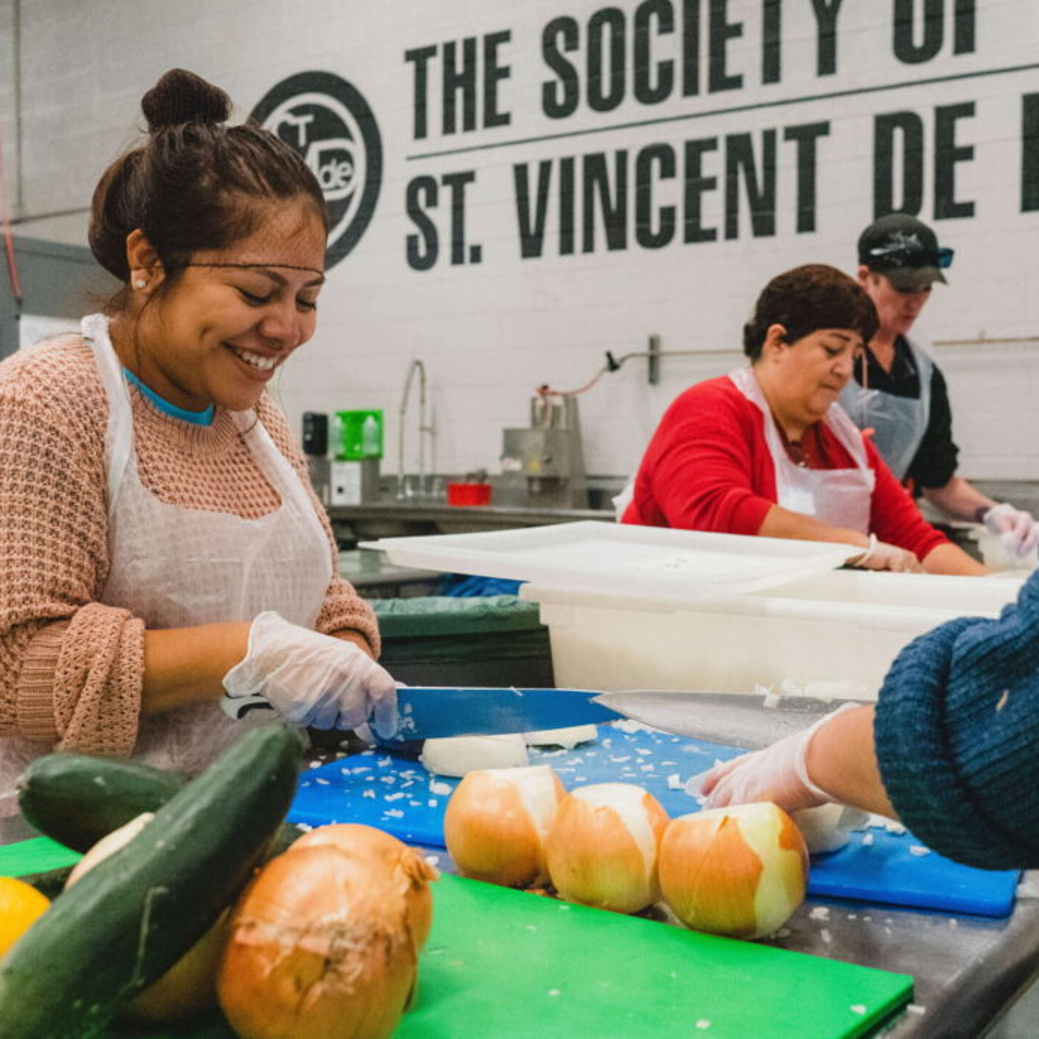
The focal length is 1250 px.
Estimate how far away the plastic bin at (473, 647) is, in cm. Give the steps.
Opposite edges: (381, 642), (549, 642)
True span ~ 24.9 cm
Span in pixels = 549 - 381 = 168 px
Depth = focal length * true span / span in pixels = 1250 * 24.9 / 168 = 185.3 cm
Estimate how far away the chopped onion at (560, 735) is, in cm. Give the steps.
Opposite edges: (525, 742), (598, 733)
True span ~ 9.5 cm
Span in pixels = sqrt((598 - 525)**2 + (742 - 733)**2) = 74 px
Depth = focal length * true span / span in pixels = 1250 * 9.5 / 74 = 160.5 cm
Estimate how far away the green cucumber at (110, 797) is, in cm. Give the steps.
Opposite edges: (25, 770), (174, 796)
True span ~ 10.1 cm
Span in pixels = sqrt((174 - 25)**2 + (796 - 770)**2) = 151 px
Depth = focal length * true span / span in pixels = 1250 * 10.1 / 151 = 83.6 cm
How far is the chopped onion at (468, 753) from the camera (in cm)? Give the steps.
Opposite edges: (420, 760), (527, 750)
True span ~ 12.6 cm
Span in pixels = sqrt((527 - 420)**2 + (760 - 750)**2) = 107 px
Depth = focal length * true span / span in pixels = 1250 * 12.6 / 107 = 147.2 cm
